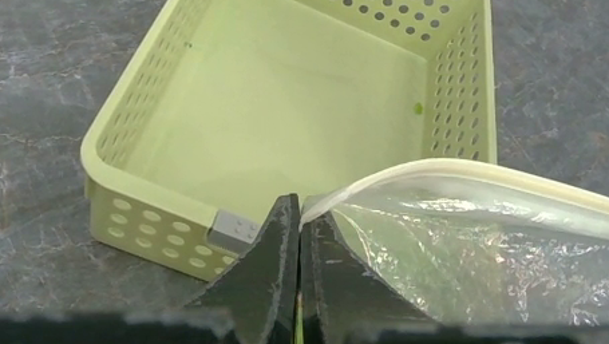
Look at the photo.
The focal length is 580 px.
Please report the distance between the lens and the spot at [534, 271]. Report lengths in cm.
19.5
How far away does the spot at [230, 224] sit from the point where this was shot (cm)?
25.5
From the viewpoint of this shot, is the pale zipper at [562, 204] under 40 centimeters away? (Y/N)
Y.
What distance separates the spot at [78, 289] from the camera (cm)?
29.9
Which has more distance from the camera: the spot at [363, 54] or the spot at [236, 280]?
spot at [363, 54]
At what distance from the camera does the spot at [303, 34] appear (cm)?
46.6
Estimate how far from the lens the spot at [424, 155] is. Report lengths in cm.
44.0
